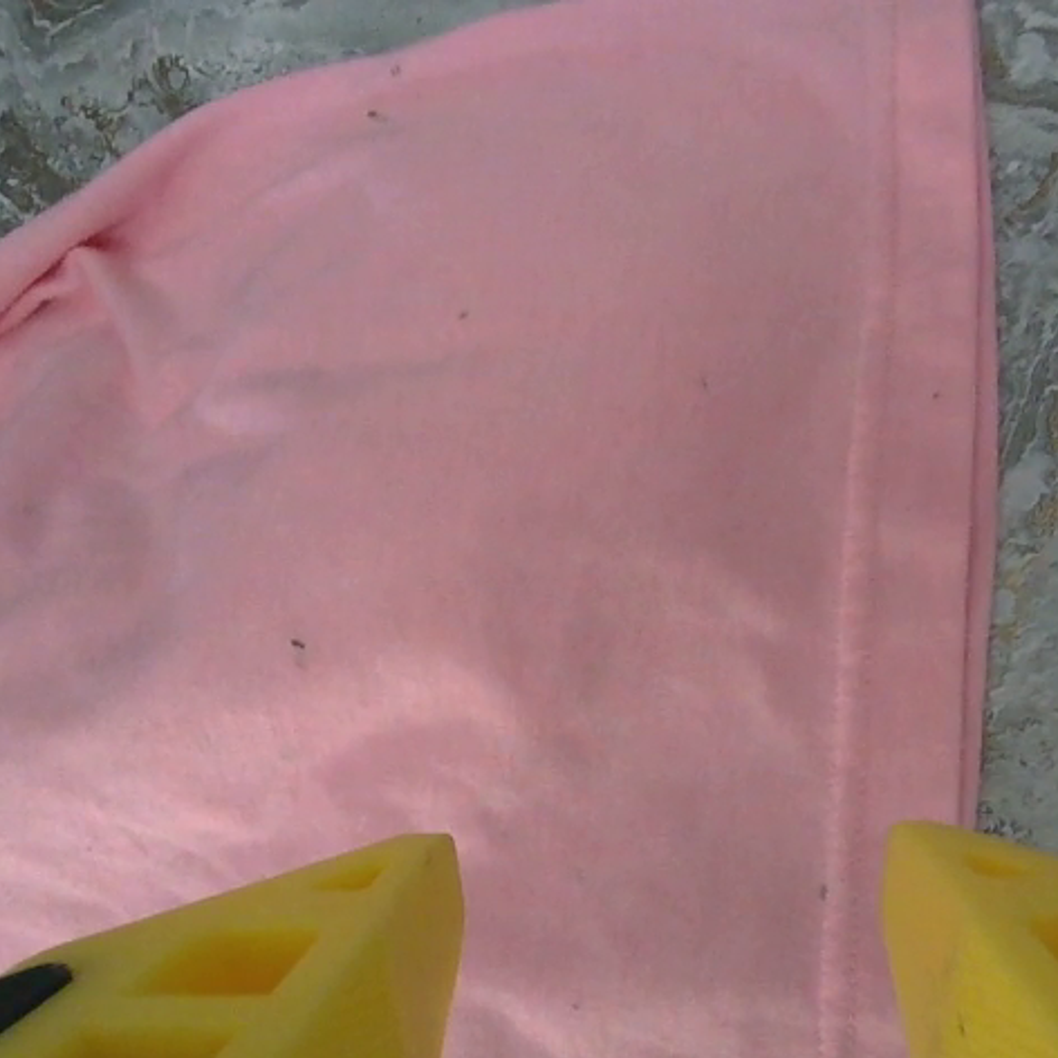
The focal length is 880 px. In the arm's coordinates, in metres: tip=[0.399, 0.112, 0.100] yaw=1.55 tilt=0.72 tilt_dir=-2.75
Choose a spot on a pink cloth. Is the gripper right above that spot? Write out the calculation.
Pink cloth: at (471, 447)
Spot straight below the gripper: (809, 801)
Error right in the image ≈ -0.075 m
Error up in the image ≈ 0.079 m
Image right, in the arm's axes = (cos(yaw), sin(yaw)) = (cos(1.55), sin(1.55)) = (0.021, 1.000)
Image up, in the arm's axes = (-sin(yaw), cos(yaw)) = (-1.000, 0.021)
Move = error right × image right + error up × image up = -0.075 × (0.021, 1.000) + 0.079 × (-1.000, 0.021) = (-0.081, -0.073) m
Goal = tip + move = (0.399, 0.112) + (-0.081, -0.073) = (0.318, 0.039) m
Distance to move = √((-0.081)² + (-0.073)²) = 0.109 m
Lined up (within 0.02 m)? 0.109 ≥ 0.02, so no
